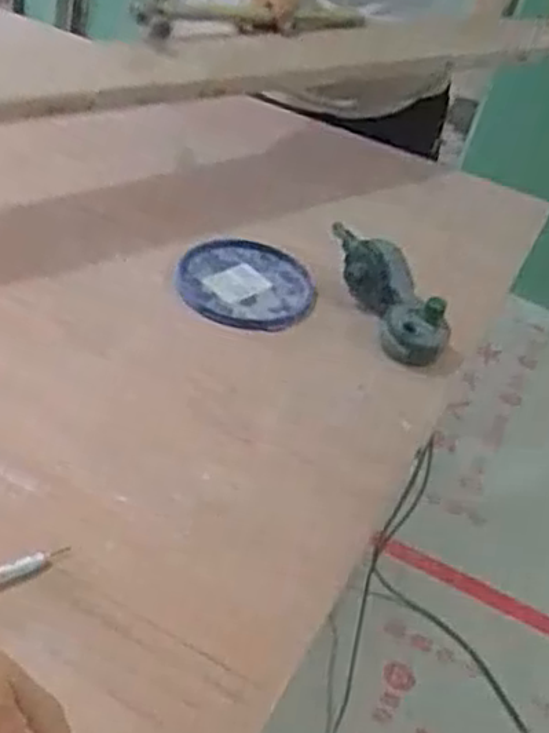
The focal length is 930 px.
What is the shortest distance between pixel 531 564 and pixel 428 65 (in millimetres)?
1044

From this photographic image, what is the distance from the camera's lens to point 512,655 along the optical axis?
5.395 feet

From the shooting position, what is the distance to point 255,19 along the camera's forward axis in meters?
1.204

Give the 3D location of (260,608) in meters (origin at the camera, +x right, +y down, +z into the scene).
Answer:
(-0.011, 0.189, 0.724)

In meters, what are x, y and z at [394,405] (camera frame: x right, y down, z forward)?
(0.118, 0.040, 0.941)

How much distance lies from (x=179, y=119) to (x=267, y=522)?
26.71 inches

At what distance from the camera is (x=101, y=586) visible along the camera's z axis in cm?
71.1

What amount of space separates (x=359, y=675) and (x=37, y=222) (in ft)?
3.124

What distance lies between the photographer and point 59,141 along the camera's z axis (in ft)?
4.048

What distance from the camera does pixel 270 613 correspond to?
722 millimetres

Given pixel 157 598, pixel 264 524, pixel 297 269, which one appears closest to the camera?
pixel 157 598

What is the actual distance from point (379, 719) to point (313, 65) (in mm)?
1014

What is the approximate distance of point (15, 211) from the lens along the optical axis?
106.7 centimetres

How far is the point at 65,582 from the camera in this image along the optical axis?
70.8 cm

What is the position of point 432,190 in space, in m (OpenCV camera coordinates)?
(0.217, -0.243, 1.313)

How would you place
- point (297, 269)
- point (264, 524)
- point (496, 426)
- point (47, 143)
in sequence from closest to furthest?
point (264, 524)
point (297, 269)
point (47, 143)
point (496, 426)

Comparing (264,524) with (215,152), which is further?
(215,152)

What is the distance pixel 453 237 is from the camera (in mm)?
1268

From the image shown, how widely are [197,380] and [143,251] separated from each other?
8.89 inches

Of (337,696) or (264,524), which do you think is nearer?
(264,524)

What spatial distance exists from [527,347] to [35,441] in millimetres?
1801

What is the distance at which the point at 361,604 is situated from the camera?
165.8 centimetres

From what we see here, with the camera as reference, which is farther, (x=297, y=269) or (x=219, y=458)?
(x=297, y=269)
